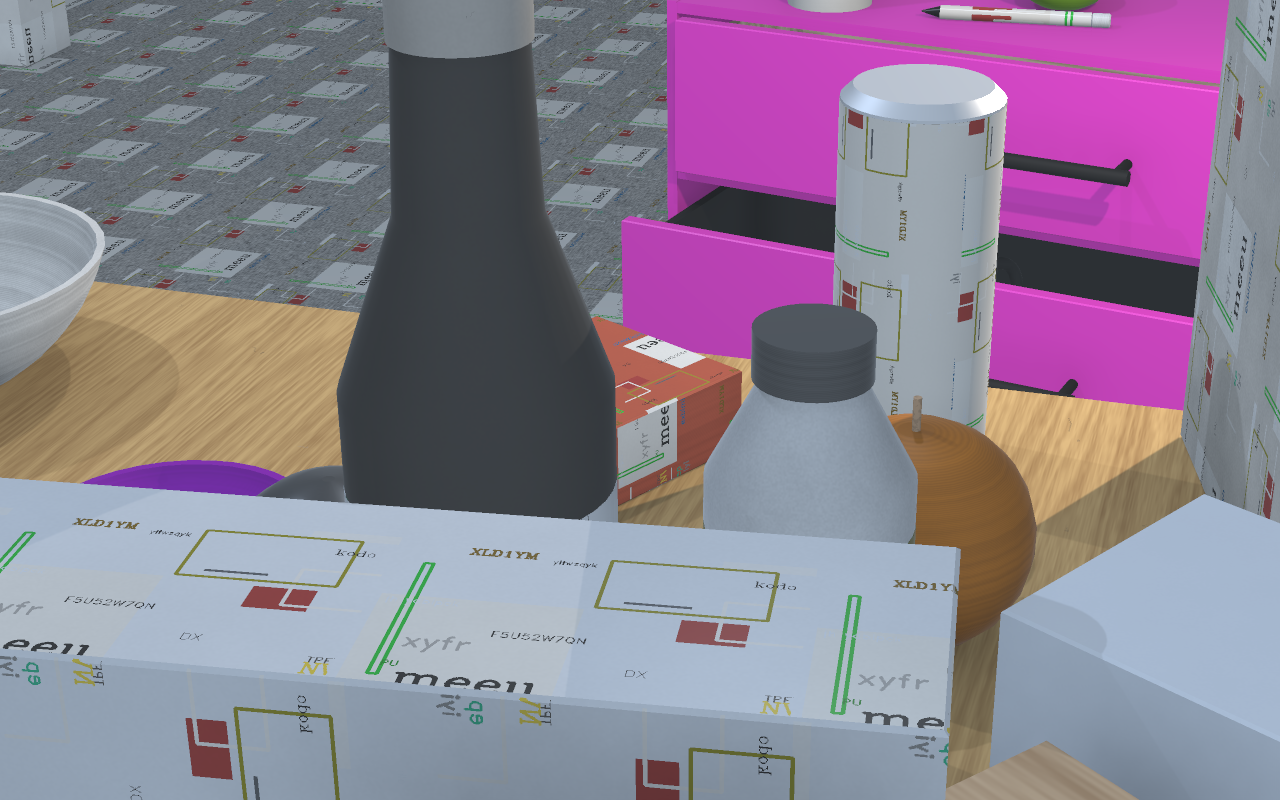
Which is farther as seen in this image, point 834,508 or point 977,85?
point 977,85

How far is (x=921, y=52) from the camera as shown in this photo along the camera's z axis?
1512 millimetres

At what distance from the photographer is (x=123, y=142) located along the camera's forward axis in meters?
3.502

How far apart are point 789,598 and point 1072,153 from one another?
3.952 feet

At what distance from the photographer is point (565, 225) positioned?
3.118 meters

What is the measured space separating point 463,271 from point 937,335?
0.283 meters

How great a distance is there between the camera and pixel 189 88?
3.785 metres

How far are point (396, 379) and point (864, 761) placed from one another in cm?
15.7

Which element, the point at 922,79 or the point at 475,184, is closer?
the point at 475,184

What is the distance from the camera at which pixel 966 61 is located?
4.910ft

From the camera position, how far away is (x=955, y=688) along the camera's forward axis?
588 mm

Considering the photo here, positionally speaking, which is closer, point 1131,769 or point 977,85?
point 1131,769

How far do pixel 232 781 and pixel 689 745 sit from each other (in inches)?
2.89

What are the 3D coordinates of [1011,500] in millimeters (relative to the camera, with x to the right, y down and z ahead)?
(104, 28, 580)

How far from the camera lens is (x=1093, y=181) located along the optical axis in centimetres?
145.0

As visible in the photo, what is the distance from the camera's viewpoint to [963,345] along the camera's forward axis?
67.4 cm

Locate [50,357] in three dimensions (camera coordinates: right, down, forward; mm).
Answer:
(-228, -16, 804)
